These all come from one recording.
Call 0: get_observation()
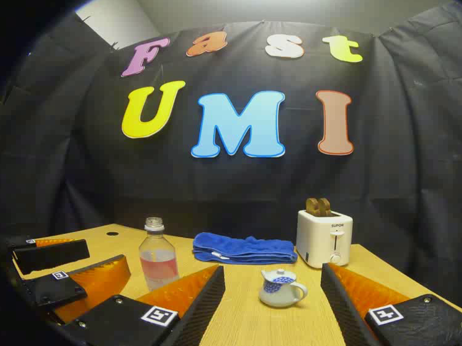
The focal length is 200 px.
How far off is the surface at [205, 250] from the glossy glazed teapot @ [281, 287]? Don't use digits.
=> thirty-three centimetres
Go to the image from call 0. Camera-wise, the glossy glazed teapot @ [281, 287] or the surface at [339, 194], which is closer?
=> the glossy glazed teapot @ [281, 287]
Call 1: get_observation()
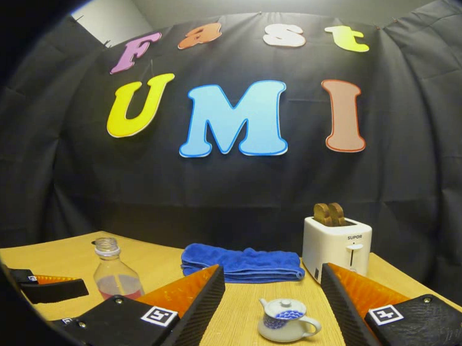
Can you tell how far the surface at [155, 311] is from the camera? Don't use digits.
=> seven centimetres
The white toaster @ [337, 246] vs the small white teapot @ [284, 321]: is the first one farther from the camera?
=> yes
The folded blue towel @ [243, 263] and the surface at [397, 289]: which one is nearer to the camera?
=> the surface at [397, 289]
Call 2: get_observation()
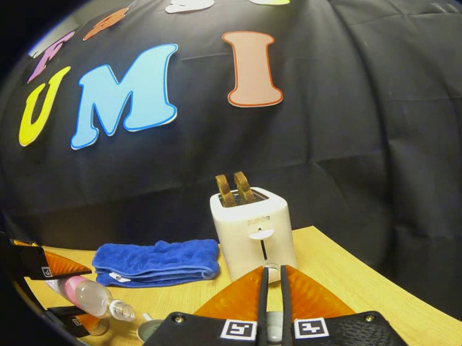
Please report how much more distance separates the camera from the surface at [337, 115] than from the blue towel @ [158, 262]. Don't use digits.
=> eleven centimetres
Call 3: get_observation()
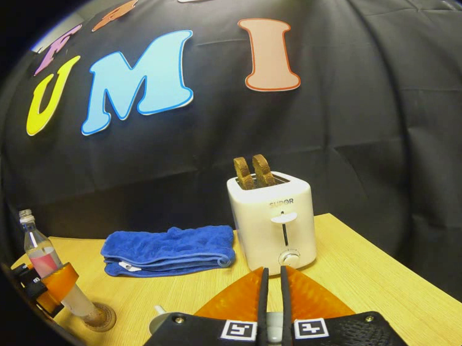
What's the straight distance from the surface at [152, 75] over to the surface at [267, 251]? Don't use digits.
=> fifty-four centimetres
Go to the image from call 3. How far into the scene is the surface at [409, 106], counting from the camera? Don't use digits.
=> thirty-one centimetres
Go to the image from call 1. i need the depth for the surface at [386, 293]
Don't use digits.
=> six centimetres
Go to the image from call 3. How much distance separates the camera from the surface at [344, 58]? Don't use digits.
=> forty-four centimetres
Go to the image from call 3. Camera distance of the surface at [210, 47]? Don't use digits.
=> forty-five centimetres
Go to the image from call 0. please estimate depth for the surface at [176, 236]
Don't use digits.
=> seventy-six centimetres
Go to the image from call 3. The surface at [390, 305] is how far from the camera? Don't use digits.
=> thirteen centimetres
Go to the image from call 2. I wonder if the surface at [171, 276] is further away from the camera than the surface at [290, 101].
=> no
